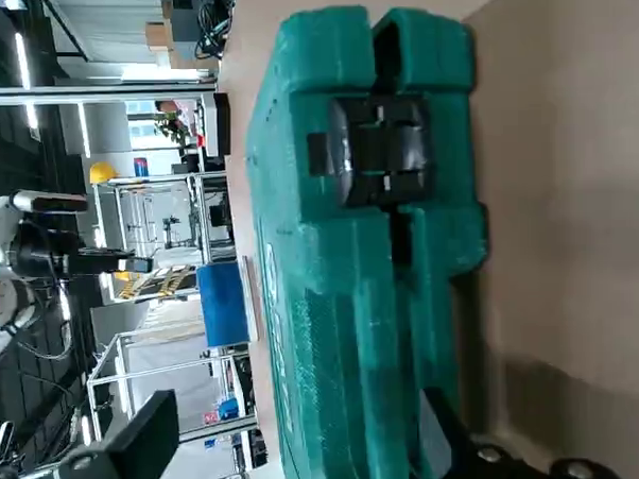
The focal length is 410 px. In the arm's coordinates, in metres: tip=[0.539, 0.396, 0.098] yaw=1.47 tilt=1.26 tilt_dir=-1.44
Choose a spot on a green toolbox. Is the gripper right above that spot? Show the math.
Green toolbox: pixel (369, 215)
Spot straight below the gripper: (508, 344)
Gap right in the picture ≈ -0.026 m
Gap up in the picture ≈ 0.059 m
Picture right, in the arm's axes = (cos(yaw), sin(yaw)) = (cos(1.47), sin(1.47)) = (0.101, 0.995)
Picture up, in the arm's axes = (-sin(yaw), cos(yaw)) = (-0.995, 0.101)
Move = gap right × picture right + gap up × picture up = -0.026 × (0.101, 0.995) + 0.059 × (-0.995, 0.101) = (-0.061, -0.020) m
New position = tip + move = (0.539, 0.396) + (-0.061, -0.020) = (0.478, 0.376) m
Distance to move = √((-0.061)² + (-0.020)²) = 0.064 m
Lined up (within 0.02 m)? 0.064 ≥ 0.02, so no
